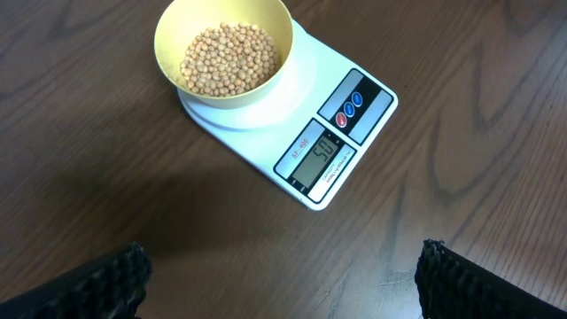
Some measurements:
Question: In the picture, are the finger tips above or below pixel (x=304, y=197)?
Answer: below

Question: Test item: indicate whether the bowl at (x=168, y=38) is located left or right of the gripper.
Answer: left

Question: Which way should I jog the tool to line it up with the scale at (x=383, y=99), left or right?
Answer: right

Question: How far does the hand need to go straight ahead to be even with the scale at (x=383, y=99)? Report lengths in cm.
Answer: around 22.5 cm

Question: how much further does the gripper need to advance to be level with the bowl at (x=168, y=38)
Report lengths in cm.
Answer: around 21.0 cm

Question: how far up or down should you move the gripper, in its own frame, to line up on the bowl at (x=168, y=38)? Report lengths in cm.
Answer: 5.7 cm up

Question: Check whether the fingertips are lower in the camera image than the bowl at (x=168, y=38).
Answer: yes

